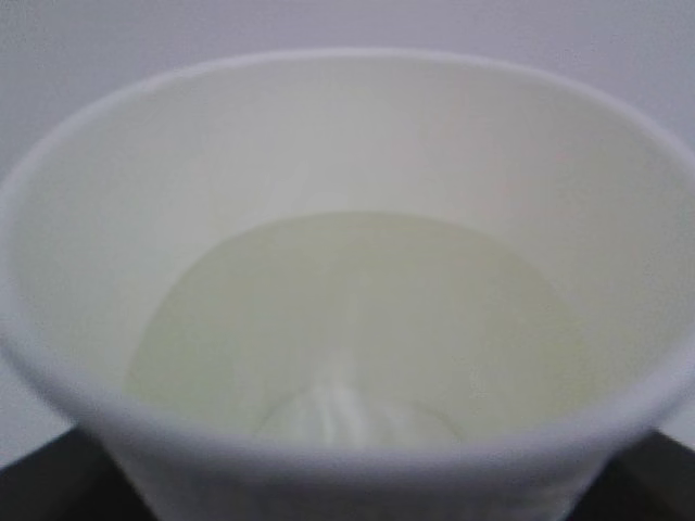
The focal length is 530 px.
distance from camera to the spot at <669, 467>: 0.07 meters
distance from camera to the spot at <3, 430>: 0.24 meters
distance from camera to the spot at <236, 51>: 0.30 meters
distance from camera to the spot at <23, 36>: 0.28 meters
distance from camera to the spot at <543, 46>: 0.33 meters
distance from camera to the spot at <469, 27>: 0.32 meters
